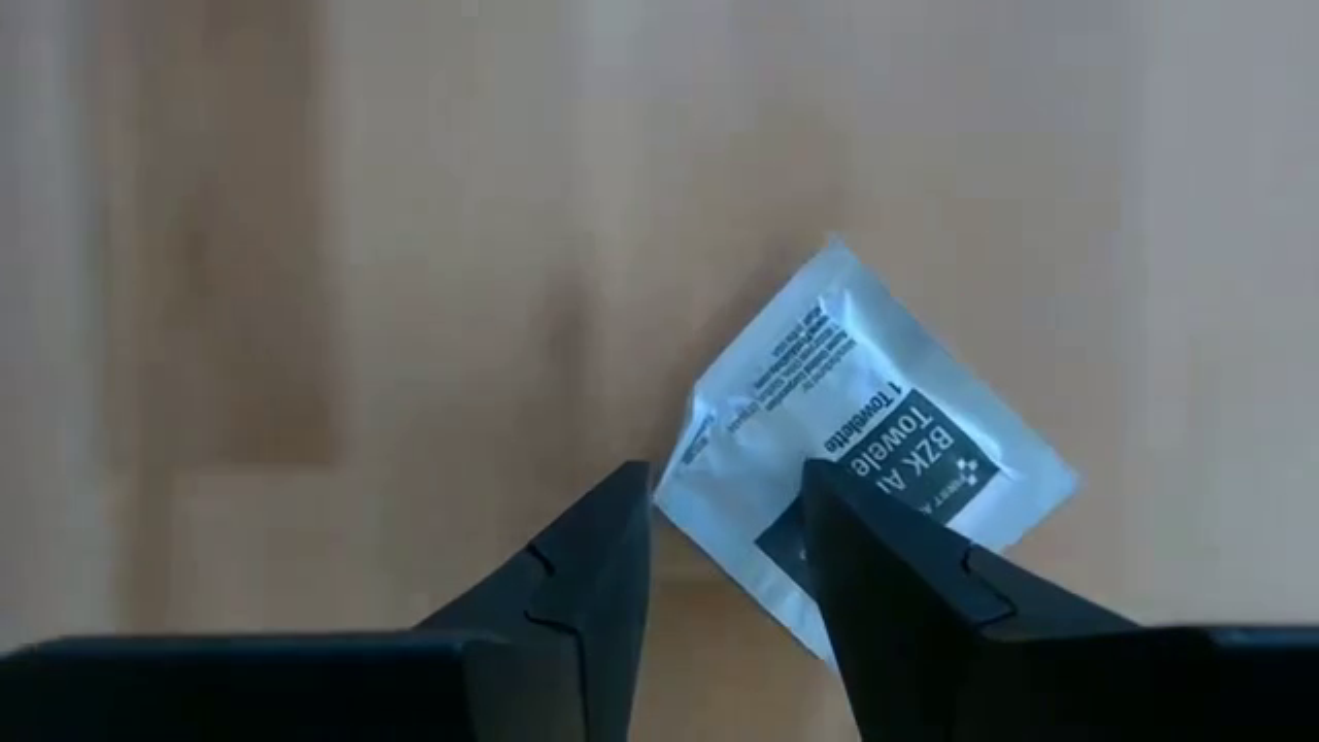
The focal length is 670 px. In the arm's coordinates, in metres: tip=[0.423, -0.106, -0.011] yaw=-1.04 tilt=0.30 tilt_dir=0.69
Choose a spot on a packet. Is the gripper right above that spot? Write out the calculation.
Packet: at (835, 384)
Where the gripper would land: (738, 486)
Offset right in the picture ≈ 0.013 m
Offset up in the picture ≈ 0.018 m
Picture right, in the arm's axes = (cos(yaw), sin(yaw)) = (cos(-1.04), sin(-1.04)) = (0.506, -0.862)
Picture up, in the arm's axes = (-sin(yaw), cos(yaw)) = (0.862, 0.506)
Move = offset right × picture right + offset up × picture up = 0.013 × (0.506, -0.862) + 0.018 × (0.862, 0.506) = (0.022, -0.002) m
New position = tip + move = (0.423, -0.106) + (0.022, -0.002) = (0.445, -0.108) m
Distance to move = √(0.022² + (-0.002)²) = 0.022 m
Lined up (within 0.02 m)? 0.022 ≥ 0.02, so no
